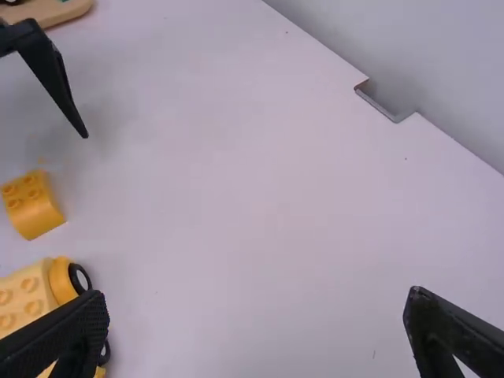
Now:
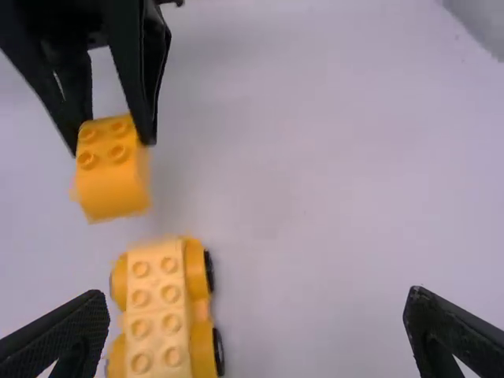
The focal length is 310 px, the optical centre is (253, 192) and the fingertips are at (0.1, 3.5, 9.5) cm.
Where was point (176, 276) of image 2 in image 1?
[38, 292]
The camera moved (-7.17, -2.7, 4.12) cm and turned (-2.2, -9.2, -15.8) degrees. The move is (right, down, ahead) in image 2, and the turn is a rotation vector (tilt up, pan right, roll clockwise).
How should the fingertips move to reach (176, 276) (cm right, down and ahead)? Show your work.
Match in image 1: (38, 292)
Lens distortion: small
With the camera's turn undone = (38, 292) rotated by (2.2, 9.2, 15.8) degrees = (91, 221)
Shift in x = 91 − 176 = -85 px
Pixels from centre = 91 − 253 = -162 px
Depth = (focal length × move right − pixels from centre × move ahead) / shift = (310 × (-7.17) − (-162) × 4.12) / (-85) = (-2222.7 − (-667.44)) / (-85) = -1555.26 / (-85) = 18.3 cm
Right of the camera = (x − centre x) × depth / focal length = (176 − 253) × 18.3 / 310 = -4.5 cm
Down from the camera = (y − centre y) × depth / focal length = (276 − 192) × 18.3 / 310 = 5.0 cm
Offset = (right, down, depth) − fingertips = (-4.5, 5.0, 18.3) − (0.1, 3.5, 9.5) = (-4.6, 1.5, 8.8) cm
Between the fingers? no
